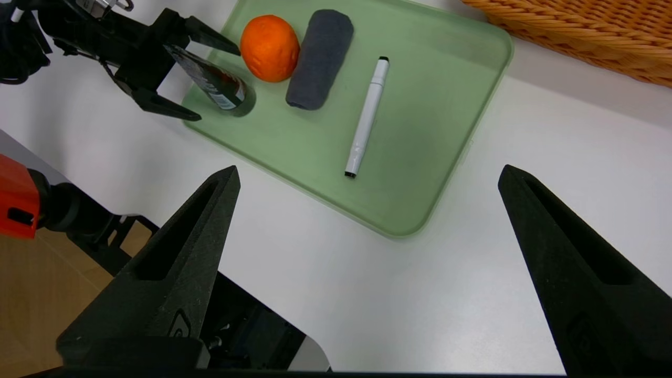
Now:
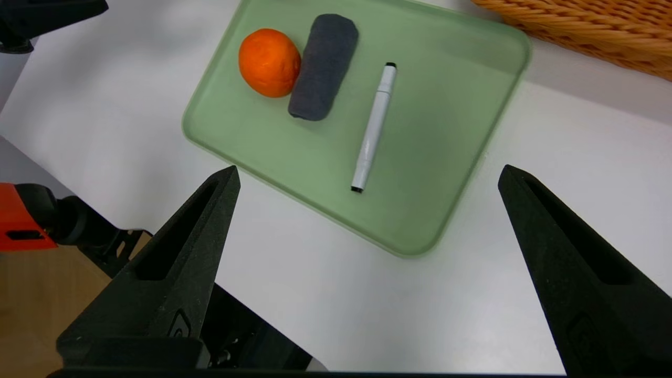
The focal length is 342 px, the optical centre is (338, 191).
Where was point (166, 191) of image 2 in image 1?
[162, 177]
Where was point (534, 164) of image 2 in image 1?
[514, 152]
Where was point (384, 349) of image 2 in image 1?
[373, 325]
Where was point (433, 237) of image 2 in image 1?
[421, 219]
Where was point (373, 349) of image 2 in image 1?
[363, 325]
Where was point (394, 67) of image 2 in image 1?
[386, 61]
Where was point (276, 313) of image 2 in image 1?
[271, 293]
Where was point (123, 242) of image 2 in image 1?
[114, 231]
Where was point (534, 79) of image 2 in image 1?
[515, 74]
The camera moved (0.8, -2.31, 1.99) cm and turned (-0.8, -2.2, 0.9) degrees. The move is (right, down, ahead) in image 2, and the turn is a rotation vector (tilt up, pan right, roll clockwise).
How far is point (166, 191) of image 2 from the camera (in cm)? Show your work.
Match in image 1: (162, 177)
Lens distortion: small
With the camera's turn undone = (162, 177) rotated by (0.8, 2.2, -0.9) degrees = (178, 175)
Shift in y = 175 - 191 = -16 px
Pixels from centre = 175 - 191 = -16 px
Depth = (focal length * move down - pixels from centre * move ahead) / shift = (342 * (-2.31) - (-16) * 1.99) / (-16) = (-790.02 - (-31.84)) / (-16) = -758.18 / (-16) = 47.4 cm
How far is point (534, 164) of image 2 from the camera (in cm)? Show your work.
Match in image 1: (514, 152)
Lens distortion: small
With the camera's turn undone = (514, 152) rotated by (0.8, 2.2, -0.9) degrees = (531, 143)
Shift in y = 143 - 164 = -21 px
Pixels from centre = 143 - 191 = -48 px
Depth = (focal length * move down - pixels from centre * move ahead) / shift = (342 * (-2.31) - (-48) * 1.99) / (-21) = (-790.02 - (-95.52)) / (-21) = -694.5 / (-21) = 33.1 cm
